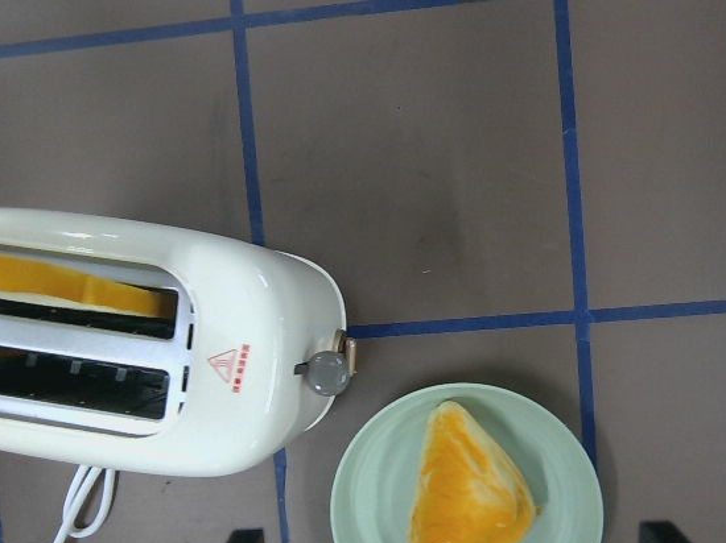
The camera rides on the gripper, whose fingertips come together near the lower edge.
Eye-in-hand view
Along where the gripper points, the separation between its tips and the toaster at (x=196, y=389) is 152mm.
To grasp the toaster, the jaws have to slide left.
